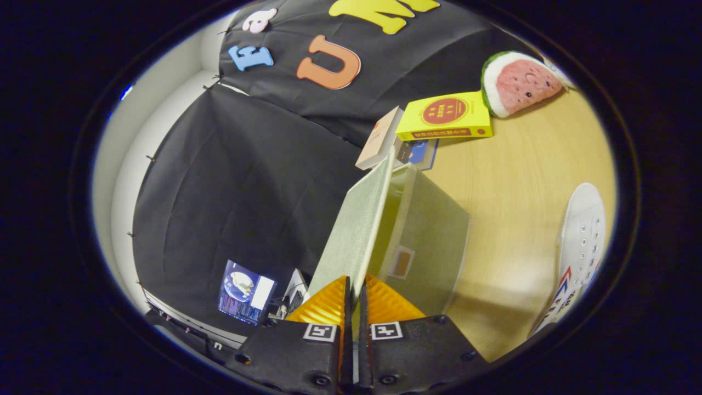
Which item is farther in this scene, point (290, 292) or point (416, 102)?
point (290, 292)

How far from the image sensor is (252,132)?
2.747 feet

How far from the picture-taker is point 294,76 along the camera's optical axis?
638mm

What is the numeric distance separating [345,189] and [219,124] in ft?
3.256

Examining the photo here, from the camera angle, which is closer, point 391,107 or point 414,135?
point 414,135

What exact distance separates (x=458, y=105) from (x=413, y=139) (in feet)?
0.601

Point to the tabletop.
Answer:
(515, 181)

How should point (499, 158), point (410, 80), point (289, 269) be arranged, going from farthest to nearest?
1. point (289, 269)
2. point (410, 80)
3. point (499, 158)

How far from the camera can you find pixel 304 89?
71.3cm

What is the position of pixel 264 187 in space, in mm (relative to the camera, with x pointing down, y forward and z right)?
(-89, 907, -523)

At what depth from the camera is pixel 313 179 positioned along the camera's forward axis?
967 mm

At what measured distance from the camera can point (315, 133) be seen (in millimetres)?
928

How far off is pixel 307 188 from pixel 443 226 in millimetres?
846

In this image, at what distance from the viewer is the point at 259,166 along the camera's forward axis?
0.883m

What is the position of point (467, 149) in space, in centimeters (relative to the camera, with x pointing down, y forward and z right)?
(-15.1, 36.3, 28.1)

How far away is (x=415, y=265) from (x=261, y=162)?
98.2cm

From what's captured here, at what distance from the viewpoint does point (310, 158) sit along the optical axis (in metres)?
0.946

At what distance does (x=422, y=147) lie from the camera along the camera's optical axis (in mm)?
467
